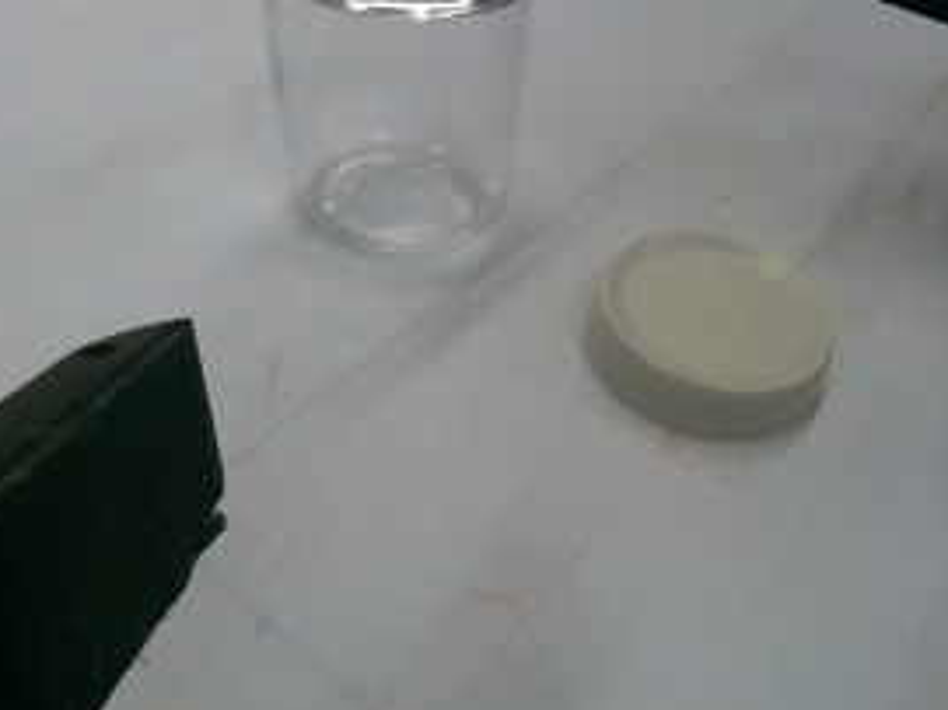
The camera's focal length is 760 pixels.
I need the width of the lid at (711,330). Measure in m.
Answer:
0.081 m
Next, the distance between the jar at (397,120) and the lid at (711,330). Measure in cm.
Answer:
12.2 cm
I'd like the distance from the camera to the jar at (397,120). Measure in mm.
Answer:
245 mm
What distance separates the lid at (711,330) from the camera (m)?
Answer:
0.248 m
